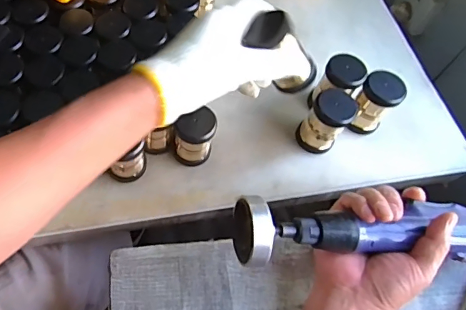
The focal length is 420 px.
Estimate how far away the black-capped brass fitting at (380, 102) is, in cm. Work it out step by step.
Edge pixels: (399, 76), (349, 128)
Real size ≈ 8.8 cm
Size in pixels = √((399 - 349)² + (128 - 76)²) = 72 px
Distance from the camera = focal length · real size / size in pixels = 420 · 8.8 / 72 = 51.3 cm
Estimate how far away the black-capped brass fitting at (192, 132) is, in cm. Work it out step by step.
Edge pixels: (195, 110), (195, 166)
Real size ≈ 6.4 cm
Size in pixels = 166 - 110 = 56 px
Distance from the camera = focal length · real size / size in pixels = 420 · 6.4 / 56 = 48.0 cm
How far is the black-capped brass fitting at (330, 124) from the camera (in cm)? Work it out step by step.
Edge pixels: (346, 93), (305, 150)
Real size ≈ 8.4 cm
Size in pixels = √((346 - 305)² + (150 - 93)²) = 70 px
Distance from the camera = focal length · real size / size in pixels = 420 · 8.4 / 70 = 50.4 cm
